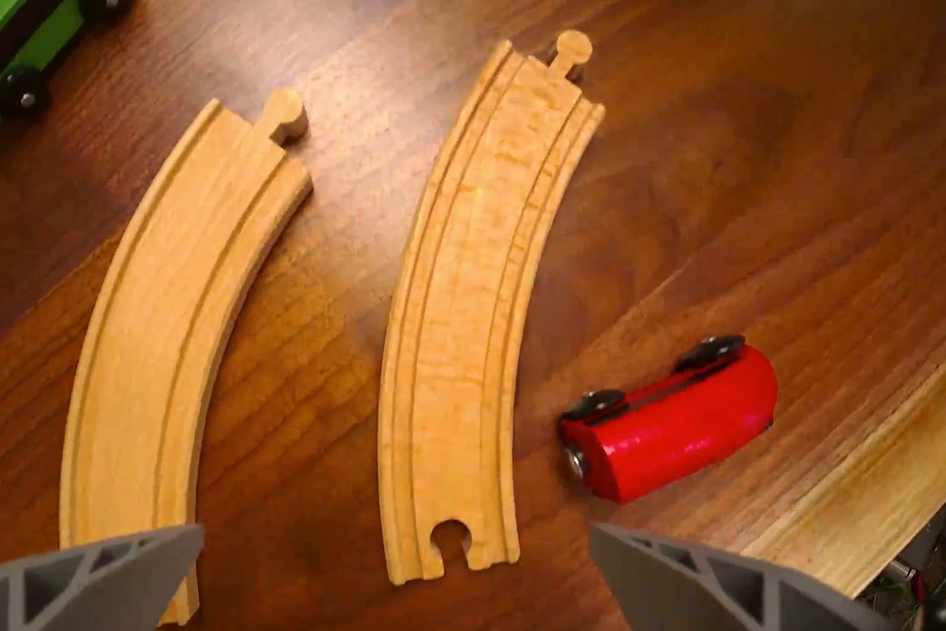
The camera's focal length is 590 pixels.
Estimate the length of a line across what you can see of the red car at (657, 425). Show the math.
Physical span: about 6.5 cm
Opposite edges: (569, 466), (774, 372)
Span in pixels = sqrt((774 - 569)^2 + (466 - 372)^2) = 226 px
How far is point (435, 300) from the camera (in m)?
0.174
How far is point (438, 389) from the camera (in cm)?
17.4
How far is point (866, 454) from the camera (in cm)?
18.8
